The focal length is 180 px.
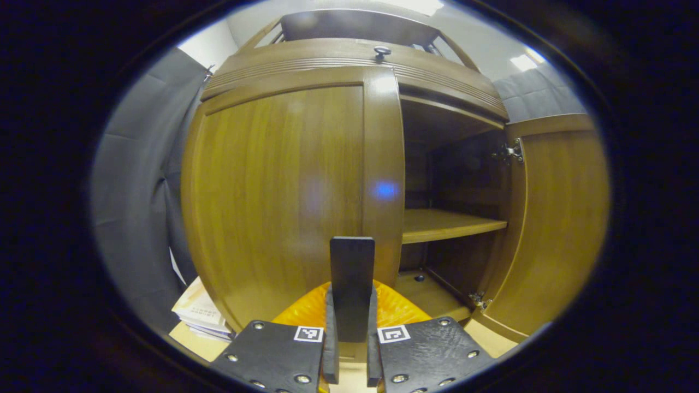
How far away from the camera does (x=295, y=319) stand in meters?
0.078

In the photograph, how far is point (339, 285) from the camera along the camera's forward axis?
10.4 cm

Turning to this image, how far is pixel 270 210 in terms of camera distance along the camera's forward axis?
0.478ft

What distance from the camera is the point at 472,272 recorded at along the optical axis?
13.05 inches

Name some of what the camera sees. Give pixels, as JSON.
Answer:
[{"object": "shelf", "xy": [448, 225]}]

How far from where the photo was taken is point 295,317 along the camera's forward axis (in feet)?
0.262

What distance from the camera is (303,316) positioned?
0.082 m
